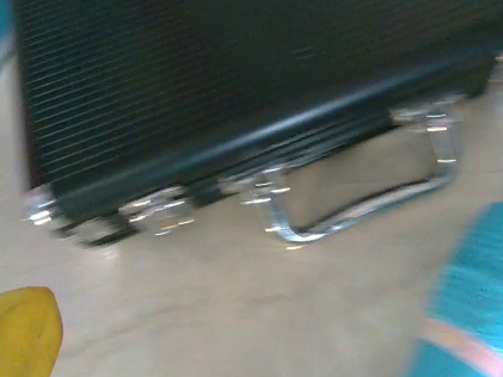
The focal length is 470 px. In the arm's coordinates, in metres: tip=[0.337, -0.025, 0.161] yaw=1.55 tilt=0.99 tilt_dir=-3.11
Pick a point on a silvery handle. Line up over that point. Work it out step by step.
Silvery handle: at (370, 195)
Spot straight below the gripper: (320, 370)
Error right in the image: about 0.029 m
Error up in the image: about 0.083 m
Image right, in the arm's axes = (cos(yaw), sin(yaw)) = (cos(1.55), sin(1.55)) = (0.021, 1.000)
Image up, in the arm's axes = (-sin(yaw), cos(yaw)) = (-1.000, 0.021)
Move = error right * image right + error up * image up = 0.029 * (0.021, 1.000) + 0.083 * (-1.000, 0.021) = (-0.082, 0.031) m
Target = tip + move = (0.337, -0.025) + (-0.082, 0.031) = (0.255, 0.006) m
Length of the move = sqrt((-0.082)^2 + 0.031^2) = 0.088 m
Already lined up (within 0.02 m)? 0.088 >= 0.02, so no
